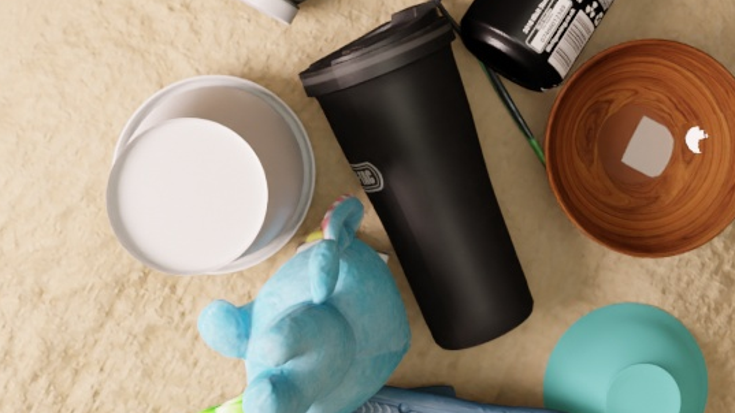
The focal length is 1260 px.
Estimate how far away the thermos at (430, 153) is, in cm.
83.8
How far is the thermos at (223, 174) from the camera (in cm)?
75.3
